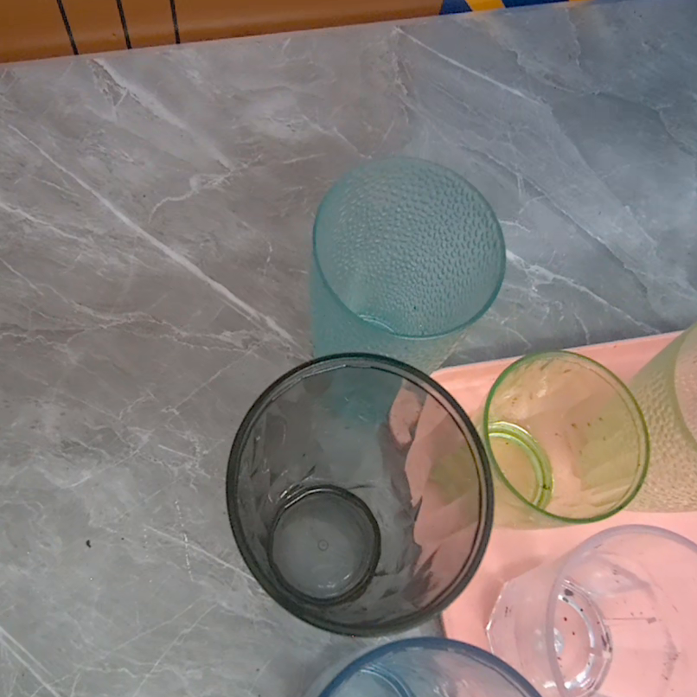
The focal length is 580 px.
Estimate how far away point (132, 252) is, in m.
0.351
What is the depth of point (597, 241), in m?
0.380
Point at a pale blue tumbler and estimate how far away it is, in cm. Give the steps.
Location: (410, 241)
Endpoints: (312, 250), (503, 277)
Size in pixels = sqrt((503 - 312)^2 + (277 - 250)^2) = 193 px
True size ≈ 7.7 cm
Depth = focal length * true size / size in pixels = 580 * 7.7 / 193 = 23.1 cm
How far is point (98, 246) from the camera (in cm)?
35.1
